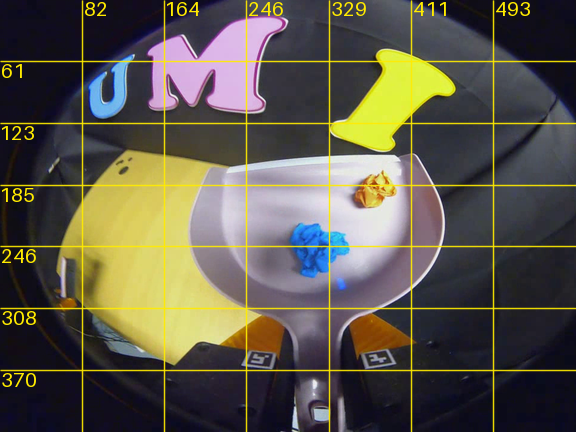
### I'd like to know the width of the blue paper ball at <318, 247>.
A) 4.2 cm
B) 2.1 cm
A)

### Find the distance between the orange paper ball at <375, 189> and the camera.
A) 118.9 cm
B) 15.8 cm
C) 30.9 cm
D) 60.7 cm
B)

